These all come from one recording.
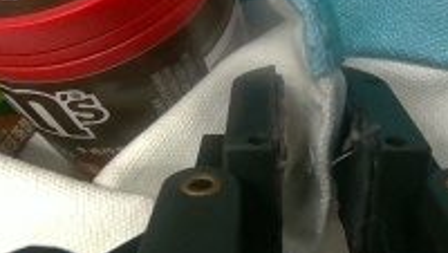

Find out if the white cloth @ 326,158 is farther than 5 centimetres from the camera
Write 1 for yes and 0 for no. 1
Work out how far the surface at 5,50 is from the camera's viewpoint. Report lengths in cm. About 8.9 centimetres.
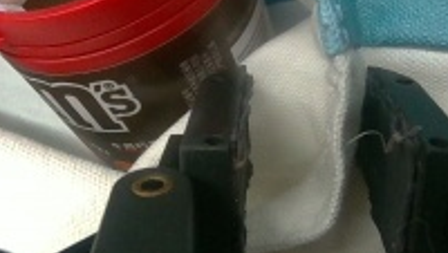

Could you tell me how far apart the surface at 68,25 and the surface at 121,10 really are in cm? 1.0 centimetres or so.
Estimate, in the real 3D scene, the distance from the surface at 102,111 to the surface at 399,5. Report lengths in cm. 7.0 centimetres or so.
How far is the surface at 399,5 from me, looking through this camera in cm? Estimated at 10.2 centimetres.
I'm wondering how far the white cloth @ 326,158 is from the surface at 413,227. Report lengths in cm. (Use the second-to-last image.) About 1.8 centimetres, straight-line.
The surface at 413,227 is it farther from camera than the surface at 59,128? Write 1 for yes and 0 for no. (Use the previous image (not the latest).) 0
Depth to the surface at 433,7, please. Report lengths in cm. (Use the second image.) Approximately 9.9 centimetres.
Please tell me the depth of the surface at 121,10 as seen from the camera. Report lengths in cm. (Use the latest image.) 9.0 centimetres from the camera.
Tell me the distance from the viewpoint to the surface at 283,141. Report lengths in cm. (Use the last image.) Its depth is about 9.4 centimetres.
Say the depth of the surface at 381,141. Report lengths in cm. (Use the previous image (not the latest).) The depth is 7.1 centimetres.
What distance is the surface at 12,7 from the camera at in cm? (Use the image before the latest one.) The camera is 8.5 centimetres from the surface at 12,7.
